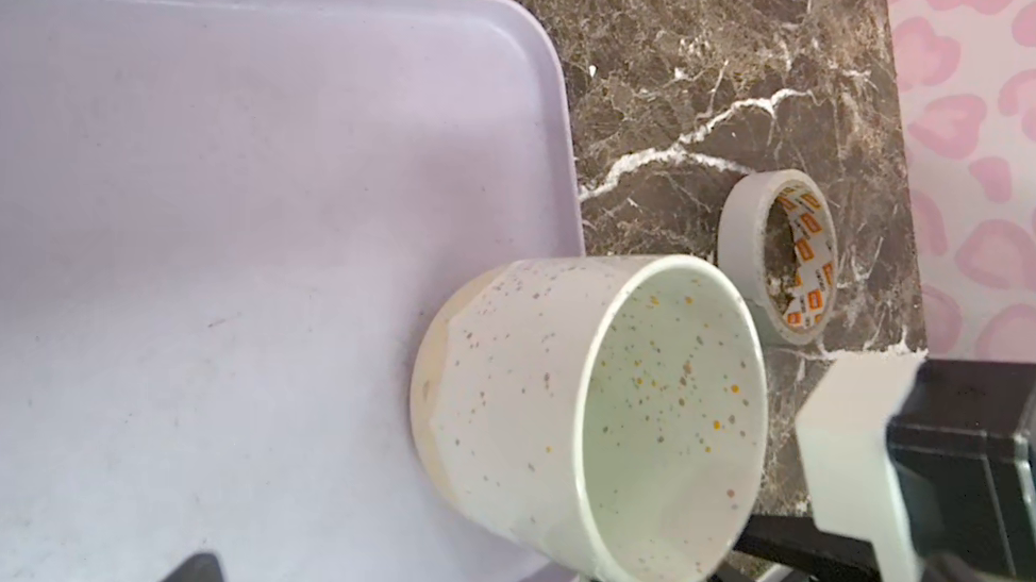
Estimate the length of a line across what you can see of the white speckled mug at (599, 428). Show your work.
Real size ≈ 11.4 cm
Opposite edges: (413, 432), (766, 425)
Size in the image = √((766 − 413)² + (432 − 425)²) = 353 px
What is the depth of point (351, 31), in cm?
24.9
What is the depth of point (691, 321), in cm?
23.7
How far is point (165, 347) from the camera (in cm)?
20.2
